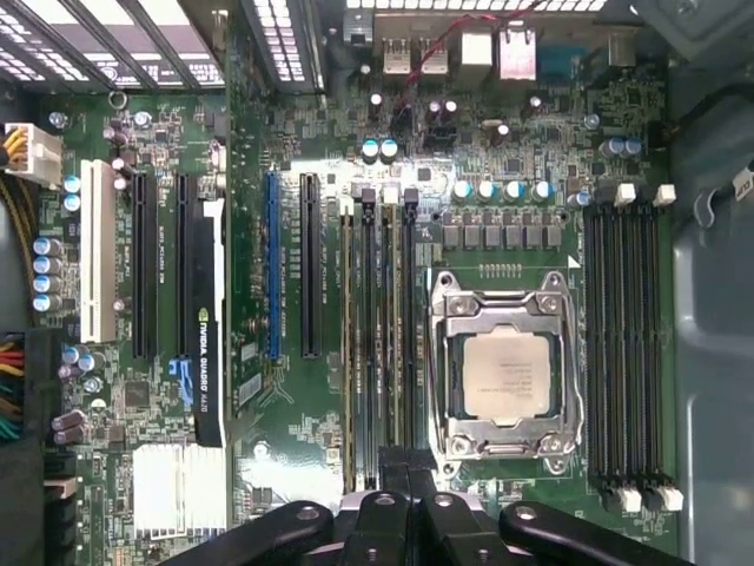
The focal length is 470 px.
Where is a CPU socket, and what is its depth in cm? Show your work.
Location: (503, 394)
Endpoints: (505, 291), (505, 458)
Size in the image = 458 - 291 = 167 px
True size ≈ 8.2 cm
Distance from the camera = focal length * true size / size in the image = 470 * 8.2 / 167 = 23.1 cm
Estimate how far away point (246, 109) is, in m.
0.183
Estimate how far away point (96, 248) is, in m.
0.217
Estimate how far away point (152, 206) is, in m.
0.228
